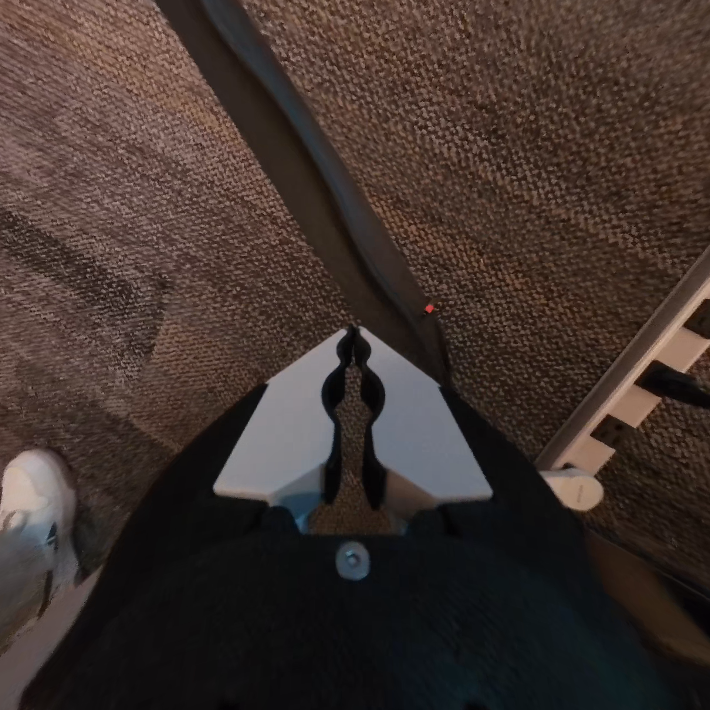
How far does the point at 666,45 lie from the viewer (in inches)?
10.25

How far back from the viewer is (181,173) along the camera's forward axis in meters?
0.361

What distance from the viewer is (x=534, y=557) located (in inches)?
2.12

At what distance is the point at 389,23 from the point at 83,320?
1.713 ft

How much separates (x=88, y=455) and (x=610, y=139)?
78.0 cm

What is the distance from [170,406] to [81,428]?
170 millimetres

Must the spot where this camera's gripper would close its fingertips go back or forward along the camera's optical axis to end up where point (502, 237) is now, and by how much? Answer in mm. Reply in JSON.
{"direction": "forward", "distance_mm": 159}

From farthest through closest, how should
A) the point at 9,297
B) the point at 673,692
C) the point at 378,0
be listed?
the point at 9,297 → the point at 378,0 → the point at 673,692

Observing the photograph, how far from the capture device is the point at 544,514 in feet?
0.199

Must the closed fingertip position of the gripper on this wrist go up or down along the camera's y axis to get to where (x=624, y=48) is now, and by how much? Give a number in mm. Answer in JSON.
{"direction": "up", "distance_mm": 259}

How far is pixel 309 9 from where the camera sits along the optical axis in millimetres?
304

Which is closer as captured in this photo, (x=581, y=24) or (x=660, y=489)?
(x=581, y=24)

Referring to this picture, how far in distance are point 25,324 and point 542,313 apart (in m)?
0.706

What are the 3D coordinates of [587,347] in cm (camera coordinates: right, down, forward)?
(24.7, -0.8, 31.7)

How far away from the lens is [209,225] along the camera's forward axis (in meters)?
0.366

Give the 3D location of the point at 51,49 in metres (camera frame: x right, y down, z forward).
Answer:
(-0.367, -0.370, 0.361)

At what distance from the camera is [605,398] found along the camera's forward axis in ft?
0.974

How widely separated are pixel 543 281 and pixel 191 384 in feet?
1.479

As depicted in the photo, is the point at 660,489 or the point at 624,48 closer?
the point at 624,48

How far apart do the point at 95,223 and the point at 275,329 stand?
0.923 ft

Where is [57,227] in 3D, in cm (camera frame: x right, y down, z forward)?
(-40.4, -17.3, 40.5)

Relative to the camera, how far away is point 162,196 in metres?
0.370

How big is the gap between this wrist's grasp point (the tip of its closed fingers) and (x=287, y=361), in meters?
0.246

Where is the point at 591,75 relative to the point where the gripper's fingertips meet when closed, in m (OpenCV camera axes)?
(0.217, -0.242, 0.121)

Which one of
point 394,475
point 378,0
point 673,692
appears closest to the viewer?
point 394,475

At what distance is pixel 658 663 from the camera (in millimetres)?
180

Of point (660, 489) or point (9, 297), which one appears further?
point (9, 297)
